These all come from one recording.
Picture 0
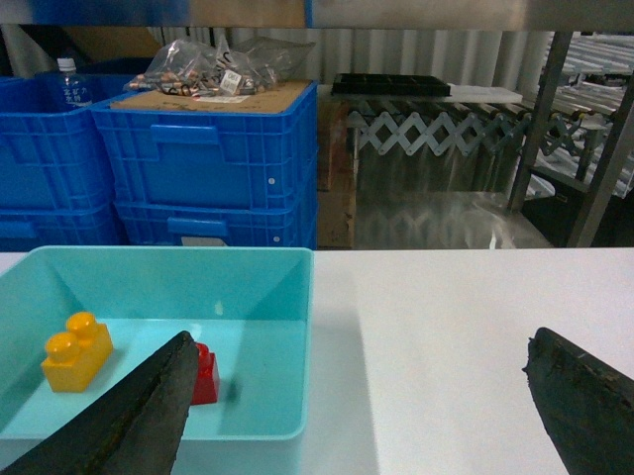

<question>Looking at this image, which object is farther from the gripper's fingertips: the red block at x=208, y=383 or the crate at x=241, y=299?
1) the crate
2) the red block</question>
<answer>1</answer>
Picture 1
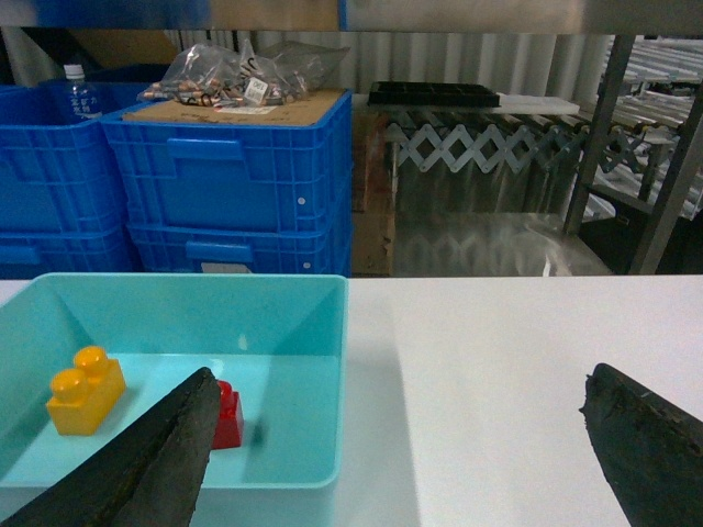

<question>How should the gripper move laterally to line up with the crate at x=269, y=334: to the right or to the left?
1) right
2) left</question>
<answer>2</answer>
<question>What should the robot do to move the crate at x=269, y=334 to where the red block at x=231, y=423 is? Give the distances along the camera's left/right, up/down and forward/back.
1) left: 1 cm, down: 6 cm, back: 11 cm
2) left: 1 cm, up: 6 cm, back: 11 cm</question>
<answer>1</answer>
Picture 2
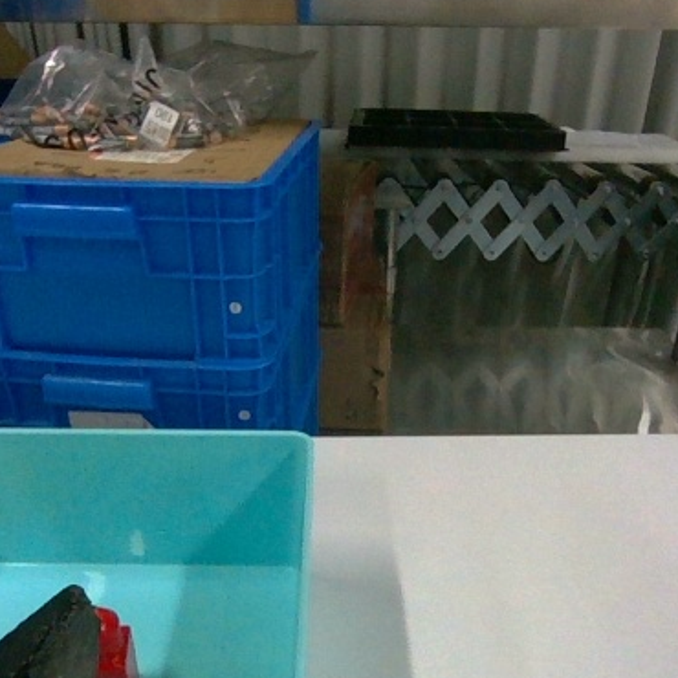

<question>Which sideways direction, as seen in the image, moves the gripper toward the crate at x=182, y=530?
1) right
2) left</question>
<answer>2</answer>
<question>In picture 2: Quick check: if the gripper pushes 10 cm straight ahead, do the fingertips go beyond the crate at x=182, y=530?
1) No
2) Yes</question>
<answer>1</answer>
